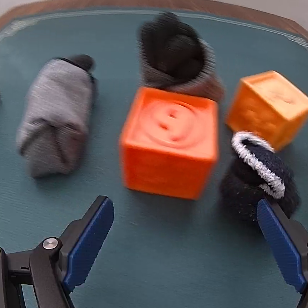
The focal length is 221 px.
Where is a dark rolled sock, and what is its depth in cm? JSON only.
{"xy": [256, 177], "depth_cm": 11.4}
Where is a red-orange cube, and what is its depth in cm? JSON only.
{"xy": [171, 141], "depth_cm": 12.5}
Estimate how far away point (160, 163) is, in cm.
12.7
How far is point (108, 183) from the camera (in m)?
0.154
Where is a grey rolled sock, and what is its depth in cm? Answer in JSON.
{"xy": [56, 116], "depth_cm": 12.8}
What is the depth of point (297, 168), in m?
0.193
